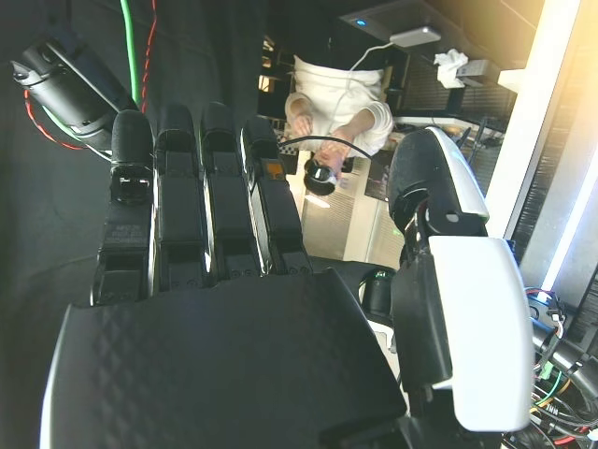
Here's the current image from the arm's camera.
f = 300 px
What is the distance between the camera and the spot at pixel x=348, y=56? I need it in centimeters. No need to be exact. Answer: About 127 centimeters.
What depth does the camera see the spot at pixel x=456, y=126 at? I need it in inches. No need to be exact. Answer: About 57 inches.
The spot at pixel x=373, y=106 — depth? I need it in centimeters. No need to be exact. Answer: About 148 centimeters.
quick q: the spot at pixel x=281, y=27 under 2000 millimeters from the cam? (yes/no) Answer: Yes.
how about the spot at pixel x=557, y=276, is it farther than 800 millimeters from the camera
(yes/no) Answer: No.
